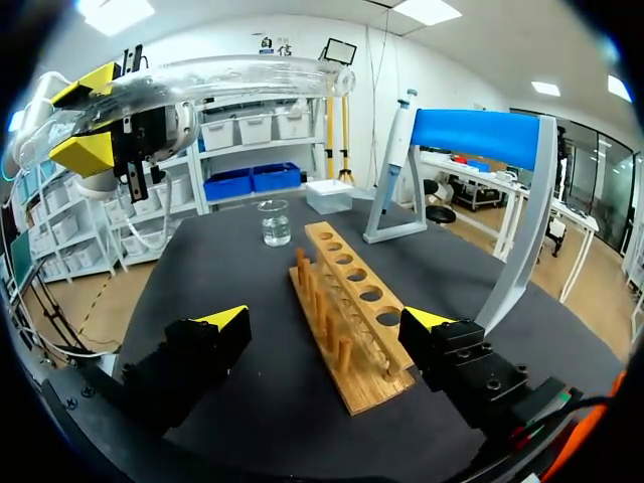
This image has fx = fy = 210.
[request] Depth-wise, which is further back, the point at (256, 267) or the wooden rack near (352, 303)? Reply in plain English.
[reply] When the point at (256, 267) and the wooden rack near (352, 303) are compared by camera distance, the farther is the point at (256, 267).
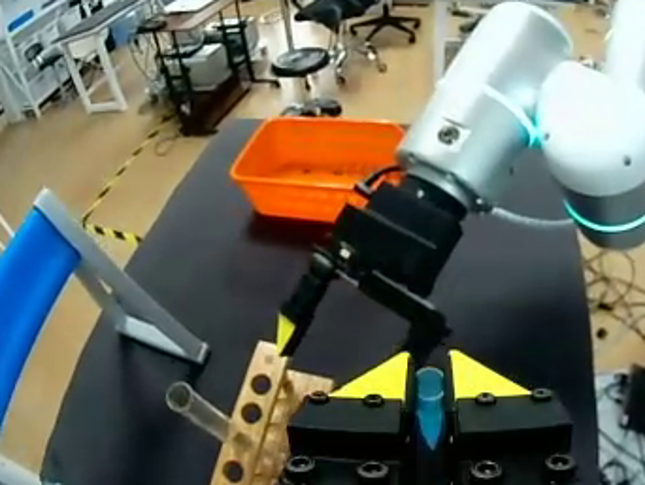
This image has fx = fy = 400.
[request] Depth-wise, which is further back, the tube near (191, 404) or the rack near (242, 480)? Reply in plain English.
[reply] When the tube near (191, 404) and the rack near (242, 480) are compared by camera distance, the farther is the rack.
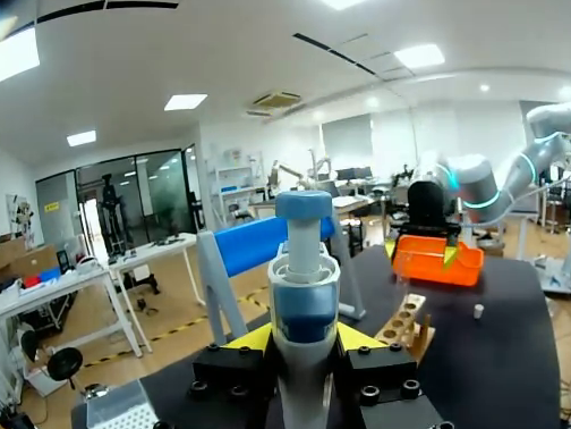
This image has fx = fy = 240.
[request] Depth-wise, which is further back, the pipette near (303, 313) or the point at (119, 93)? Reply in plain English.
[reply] When the pipette near (303, 313) and the point at (119, 93) are compared by camera distance, the farther is the point at (119, 93).
